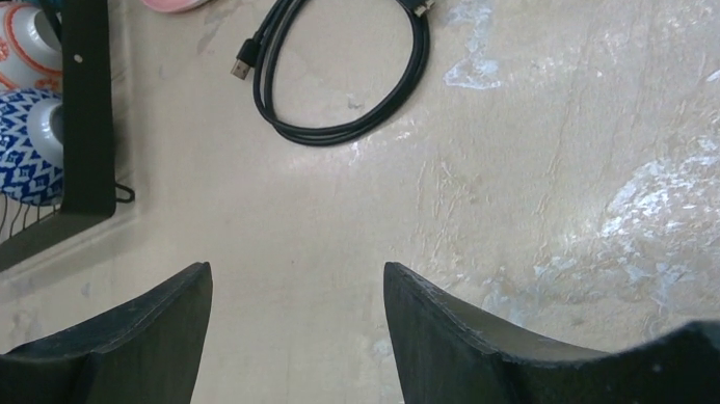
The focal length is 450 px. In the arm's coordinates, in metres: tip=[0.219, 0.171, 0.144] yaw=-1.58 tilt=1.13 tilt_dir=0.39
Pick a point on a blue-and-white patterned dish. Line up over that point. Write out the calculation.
Blue-and-white patterned dish: at (16, 124)
Going straight down, the gripper lands at: (446, 272)
Error right in the image ~ -0.316 m
Error up in the image ~ 0.124 m
Image right, in the arm's axes = (cos(yaw), sin(yaw)) = (cos(-1.58), sin(-1.58)) = (-0.009, -1.000)
Image up, in the arm's axes = (-sin(yaw), cos(yaw)) = (1.000, -0.009)
Move = error right * image right + error up * image up = -0.316 * (-0.009, -1.000) + 0.124 * (1.000, -0.009) = (0.127, 0.315) m
Target = tip + move = (0.219, 0.171) + (0.127, 0.315) = (0.346, 0.486) m
Distance to move = sqrt(0.127**2 + 0.315**2) = 0.340 m
Already lined up (within 0.02 m)? 0.340 >= 0.02, so no
